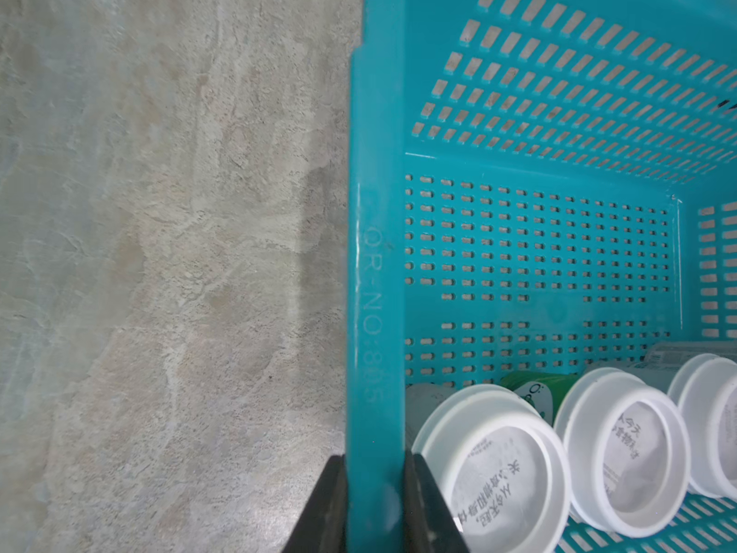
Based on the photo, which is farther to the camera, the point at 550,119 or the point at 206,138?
the point at 550,119

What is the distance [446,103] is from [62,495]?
0.27 meters

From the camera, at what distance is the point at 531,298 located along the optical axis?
22.5 centimetres

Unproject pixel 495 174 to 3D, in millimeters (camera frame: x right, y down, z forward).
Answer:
(92, -68, 223)

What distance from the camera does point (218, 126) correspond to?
175mm

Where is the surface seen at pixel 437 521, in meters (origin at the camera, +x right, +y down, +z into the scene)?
(0.015, 0.048, 0.063)

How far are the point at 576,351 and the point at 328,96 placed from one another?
243 mm

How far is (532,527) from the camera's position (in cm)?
11.8

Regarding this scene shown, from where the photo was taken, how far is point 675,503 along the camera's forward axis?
0.445 feet

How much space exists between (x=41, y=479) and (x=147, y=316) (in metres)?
0.08

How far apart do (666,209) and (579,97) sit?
17.0 centimetres

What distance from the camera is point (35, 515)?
14.3 cm

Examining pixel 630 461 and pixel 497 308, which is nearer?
pixel 630 461

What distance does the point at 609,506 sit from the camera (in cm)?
12.4

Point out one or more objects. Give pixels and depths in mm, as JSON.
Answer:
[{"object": "basket", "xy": [372, 297], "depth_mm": 86}]

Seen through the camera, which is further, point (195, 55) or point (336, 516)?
point (195, 55)

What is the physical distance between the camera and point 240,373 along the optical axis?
0.17 meters

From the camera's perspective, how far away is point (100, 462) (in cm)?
15.1
